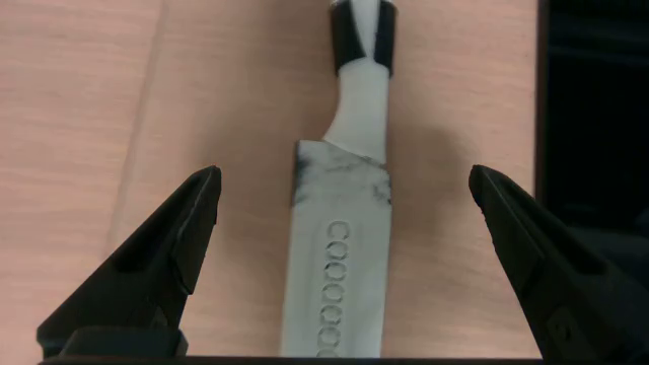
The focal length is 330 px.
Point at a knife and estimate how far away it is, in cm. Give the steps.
Pixel: (337, 277)
Edges: (294, 175), (389, 182)
Apparent size = √((389 - 294)² + (182 - 175)²) = 95 px
Actual size ≈ 4.0 cm
Depth = focal length × actual size / apparent size = 330 × 4.0 / 95 = 13.9 cm
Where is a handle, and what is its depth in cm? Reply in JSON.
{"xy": [363, 18], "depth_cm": 15.2}
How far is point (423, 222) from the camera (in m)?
0.160
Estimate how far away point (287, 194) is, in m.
0.161
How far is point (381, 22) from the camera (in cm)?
15.4
